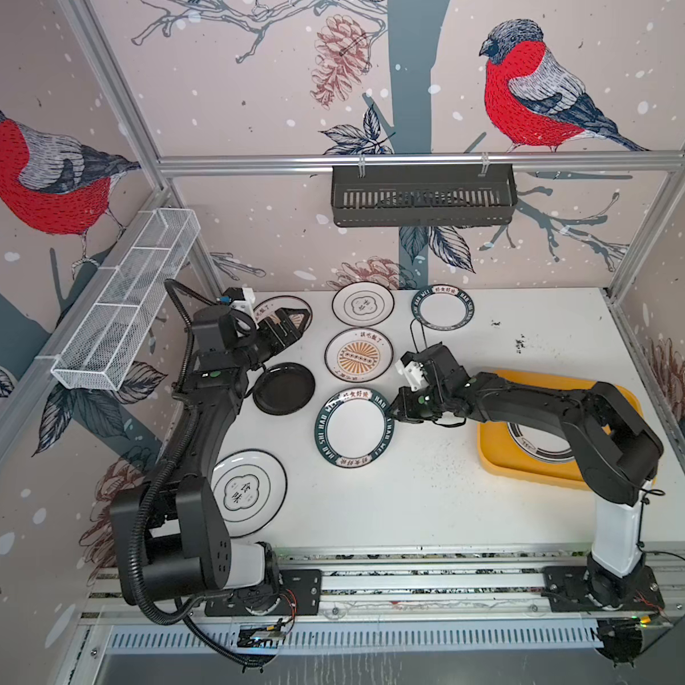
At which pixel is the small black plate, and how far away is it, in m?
(282, 390), 1.003 m
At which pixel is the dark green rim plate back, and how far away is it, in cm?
(442, 307), 118.9 cm
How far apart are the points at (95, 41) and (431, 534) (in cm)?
110.1
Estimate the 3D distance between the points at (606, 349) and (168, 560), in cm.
105.8
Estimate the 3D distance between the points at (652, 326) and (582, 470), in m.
0.75
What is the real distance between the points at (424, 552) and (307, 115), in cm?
92.4
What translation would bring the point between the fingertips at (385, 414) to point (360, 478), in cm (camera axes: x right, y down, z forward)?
-5.1, 13.0, -2.5
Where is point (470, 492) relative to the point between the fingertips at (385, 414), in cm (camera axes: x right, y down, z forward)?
17.9, 15.4, -4.2
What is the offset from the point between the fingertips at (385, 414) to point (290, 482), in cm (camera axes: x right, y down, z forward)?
-19.8, 13.7, -2.5
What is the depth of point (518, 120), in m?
0.90
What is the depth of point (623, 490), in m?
0.49
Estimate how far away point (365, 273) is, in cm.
121.9
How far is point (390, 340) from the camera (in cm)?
110.5
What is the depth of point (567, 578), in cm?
75.0
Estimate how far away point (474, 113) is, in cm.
89.0
